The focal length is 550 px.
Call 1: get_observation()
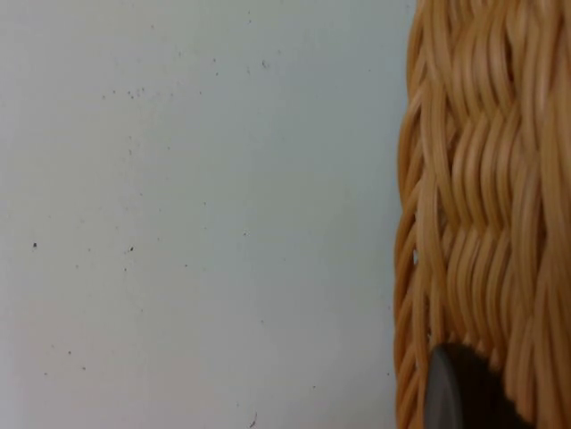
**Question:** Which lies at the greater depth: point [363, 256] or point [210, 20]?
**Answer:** point [363, 256]

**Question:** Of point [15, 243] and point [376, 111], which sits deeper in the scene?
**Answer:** point [376, 111]

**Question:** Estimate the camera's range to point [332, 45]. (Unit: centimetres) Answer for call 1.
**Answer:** approximately 24.5 cm

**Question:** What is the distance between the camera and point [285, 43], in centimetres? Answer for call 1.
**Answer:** approximately 23.3 cm

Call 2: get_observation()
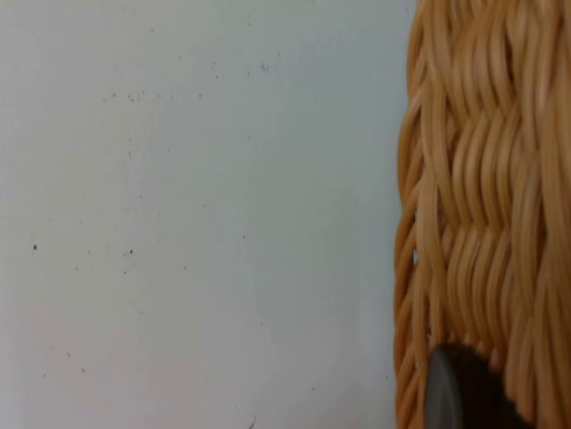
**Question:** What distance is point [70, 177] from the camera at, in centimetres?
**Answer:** approximately 18.8 cm

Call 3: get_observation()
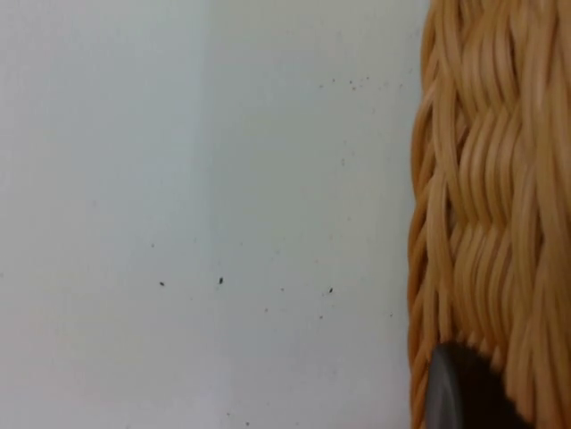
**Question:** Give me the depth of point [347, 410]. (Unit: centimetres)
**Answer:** approximately 15.3 cm

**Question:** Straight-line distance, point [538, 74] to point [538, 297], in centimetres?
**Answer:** approximately 3.4 cm

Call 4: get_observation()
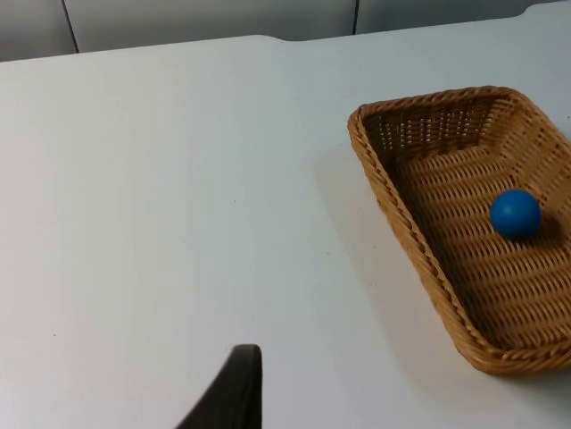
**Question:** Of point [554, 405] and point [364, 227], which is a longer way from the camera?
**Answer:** point [364, 227]

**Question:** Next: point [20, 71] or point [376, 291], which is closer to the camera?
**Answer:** point [376, 291]

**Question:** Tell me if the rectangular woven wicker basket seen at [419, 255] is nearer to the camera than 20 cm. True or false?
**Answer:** false

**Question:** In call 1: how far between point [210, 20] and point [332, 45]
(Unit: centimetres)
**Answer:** approximately 5.9 cm

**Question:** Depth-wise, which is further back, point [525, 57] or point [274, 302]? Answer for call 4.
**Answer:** point [525, 57]

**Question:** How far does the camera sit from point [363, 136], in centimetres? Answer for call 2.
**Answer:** approximately 25.5 cm

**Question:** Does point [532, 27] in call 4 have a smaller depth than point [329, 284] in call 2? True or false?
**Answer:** false

